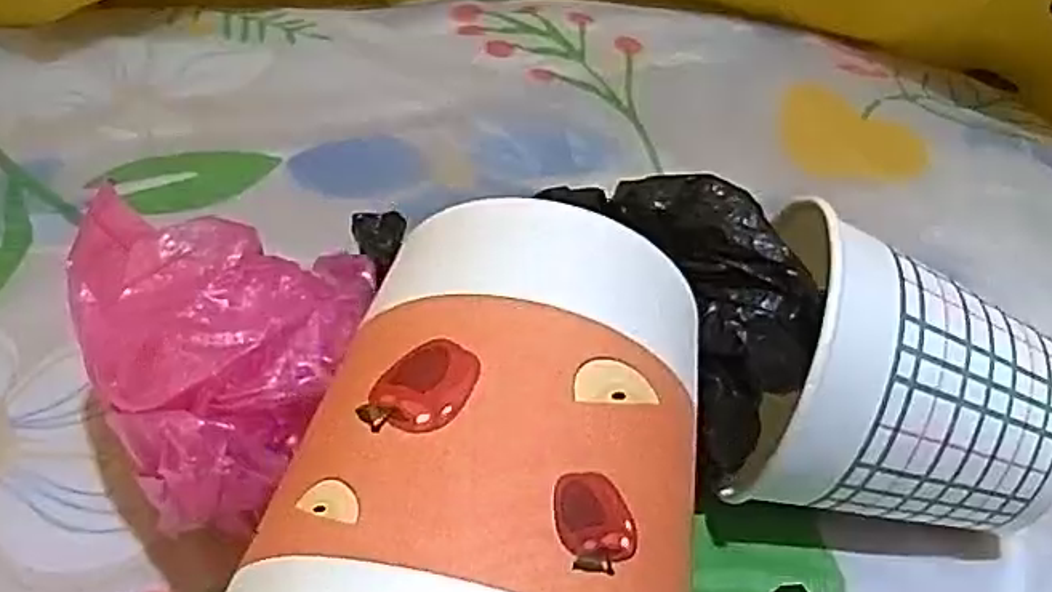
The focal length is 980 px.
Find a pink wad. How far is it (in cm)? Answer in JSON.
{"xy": [208, 346], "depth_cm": 15.5}
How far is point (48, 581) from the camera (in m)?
0.174
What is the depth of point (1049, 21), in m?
0.350
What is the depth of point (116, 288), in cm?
16.5
